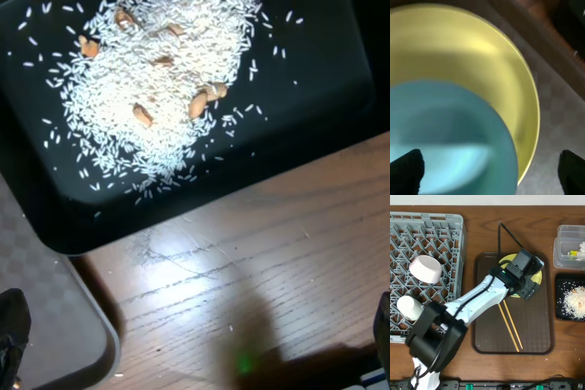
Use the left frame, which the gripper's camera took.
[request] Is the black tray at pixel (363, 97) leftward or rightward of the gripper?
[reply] Relative to the end effector, the black tray at pixel (363, 97) falls on the right.
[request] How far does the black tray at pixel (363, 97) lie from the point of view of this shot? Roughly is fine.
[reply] The black tray at pixel (363, 97) is at a depth of 26 centimetres.
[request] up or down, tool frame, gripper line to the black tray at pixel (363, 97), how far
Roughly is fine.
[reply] In the end effector frame, the vertical misalignment between the approach axis and the black tray at pixel (363, 97) is 3 centimetres up.
